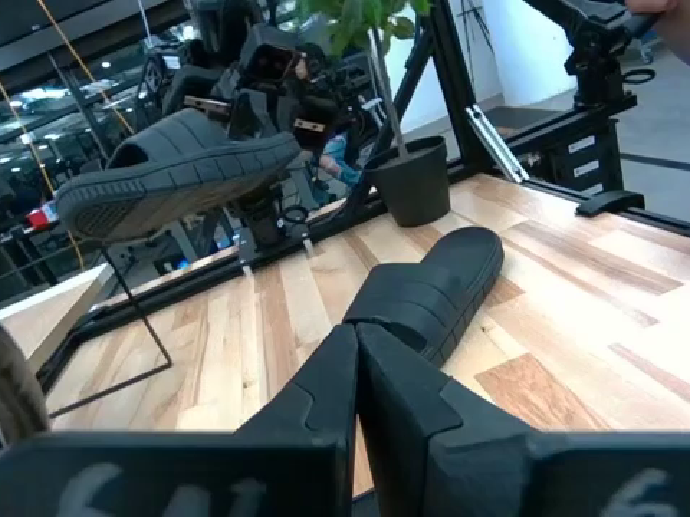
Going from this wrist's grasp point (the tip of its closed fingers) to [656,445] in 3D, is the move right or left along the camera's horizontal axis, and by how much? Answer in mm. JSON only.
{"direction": "right", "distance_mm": 20}

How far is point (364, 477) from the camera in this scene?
31.1cm

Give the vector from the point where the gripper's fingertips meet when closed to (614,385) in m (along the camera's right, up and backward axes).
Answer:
(0.171, -0.063, -0.201)

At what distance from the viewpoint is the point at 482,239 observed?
1.612 feet

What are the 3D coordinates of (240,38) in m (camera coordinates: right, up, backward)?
(-0.121, 0.256, -0.534)

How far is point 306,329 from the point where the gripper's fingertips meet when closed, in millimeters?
419

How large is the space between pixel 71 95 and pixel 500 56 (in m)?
4.21

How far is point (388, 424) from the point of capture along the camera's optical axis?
0.245 ft

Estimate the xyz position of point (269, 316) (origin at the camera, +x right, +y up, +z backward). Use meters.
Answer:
(-0.097, -0.074, -0.588)

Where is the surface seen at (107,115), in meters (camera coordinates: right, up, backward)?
(-2.058, 1.237, -3.890)

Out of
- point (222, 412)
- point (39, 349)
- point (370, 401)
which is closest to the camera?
point (370, 401)

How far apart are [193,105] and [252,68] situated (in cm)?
7.7

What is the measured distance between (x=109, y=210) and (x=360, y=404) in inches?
10.26

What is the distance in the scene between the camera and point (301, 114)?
548mm

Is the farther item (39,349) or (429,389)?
(39,349)

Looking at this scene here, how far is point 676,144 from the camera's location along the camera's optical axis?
2.69 meters

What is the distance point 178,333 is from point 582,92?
77.4 cm

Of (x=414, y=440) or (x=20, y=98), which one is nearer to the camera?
(x=414, y=440)

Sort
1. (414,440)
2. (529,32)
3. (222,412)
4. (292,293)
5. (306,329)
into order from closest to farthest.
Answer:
1. (414,440)
2. (222,412)
3. (306,329)
4. (292,293)
5. (529,32)

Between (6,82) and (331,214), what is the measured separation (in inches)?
168.30

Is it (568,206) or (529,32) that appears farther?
(529,32)

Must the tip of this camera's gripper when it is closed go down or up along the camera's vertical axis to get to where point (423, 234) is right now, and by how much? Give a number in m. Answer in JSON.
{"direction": "up", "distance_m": 0.052}

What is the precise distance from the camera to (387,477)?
7.7 centimetres

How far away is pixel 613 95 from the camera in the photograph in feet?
2.64

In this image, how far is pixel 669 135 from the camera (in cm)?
282.0

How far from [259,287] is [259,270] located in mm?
71

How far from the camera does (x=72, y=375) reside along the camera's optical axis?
2.091ft
